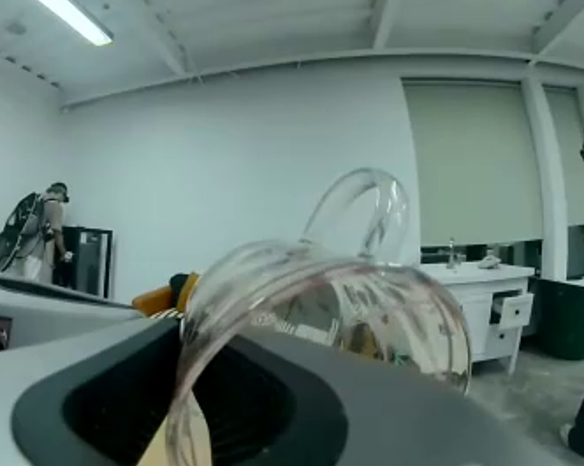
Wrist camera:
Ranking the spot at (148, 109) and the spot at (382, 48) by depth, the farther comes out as the spot at (148, 109).
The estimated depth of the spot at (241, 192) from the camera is 231 cm.
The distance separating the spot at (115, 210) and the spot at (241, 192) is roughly 143 cm.
